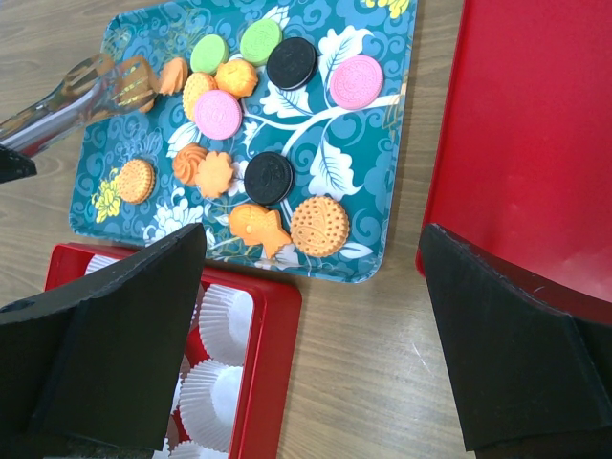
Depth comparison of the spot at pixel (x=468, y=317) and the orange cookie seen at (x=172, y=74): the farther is the orange cookie seen at (x=172, y=74).
